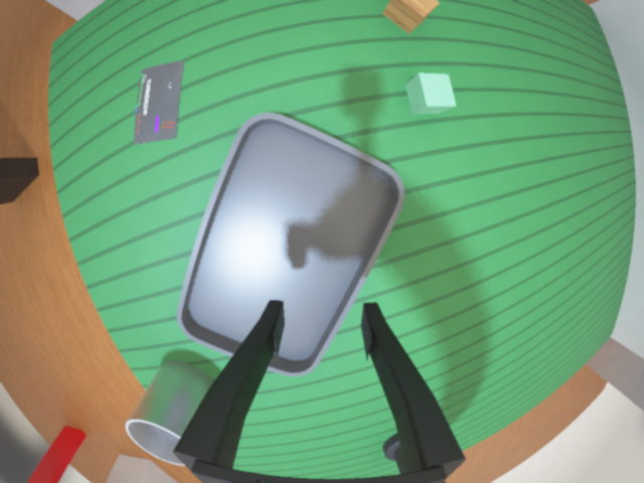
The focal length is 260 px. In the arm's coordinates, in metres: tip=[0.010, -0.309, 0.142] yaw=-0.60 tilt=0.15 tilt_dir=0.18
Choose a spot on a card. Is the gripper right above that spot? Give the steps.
Card: at (158, 103)
Spot straight below the gripper: (315, 276)
Gap right in the picture: about -0.160 m
Gap up in the picture: about 0.178 m
Picture right, in the arm's axes = (cos(yaw), sin(yaw)) = (cos(-0.60), sin(-0.60)) = (0.825, -0.565)
Picture up, in the arm's axes = (-sin(yaw), cos(yaw)) = (0.565, 0.825)
Move = gap right * picture right + gap up * picture up = -0.160 * (0.825, -0.565) + 0.178 * (0.565, 0.825) = (-0.031, 0.237) m
Target = tip + move = (0.010, -0.309) + (-0.031, 0.237) = (-0.021, -0.072) m
Length of the move = sqrt((-0.031)^2 + 0.237^2) = 0.239 m
Lined up (within 0.02 m)? 0.239 >= 0.02, so no
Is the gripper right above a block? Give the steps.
Block: at (430, 94)
Spot straight below the gripper: (315, 276)
Gap right in the picture: about 0.097 m
Gap up in the picture: about 0.175 m
Picture right, in the arm's axes = (cos(yaw), sin(yaw)) = (cos(-0.60), sin(-0.60)) = (0.825, -0.565)
Picture up, in the arm's axes = (-sin(yaw), cos(yaw)) = (0.565, 0.825)
Move = gap right * picture right + gap up * picture up = 0.097 * (0.825, -0.565) + 0.175 * (0.565, 0.825) = (0.179, 0.090) m
Target = tip + move = (0.010, -0.309) + (0.179, 0.090) = (0.189, -0.219) m
Length of the move = sqrt(0.179^2 + 0.090^2) = 0.200 m
Lined up (within 0.02 m)? 0.200 >= 0.02, so no
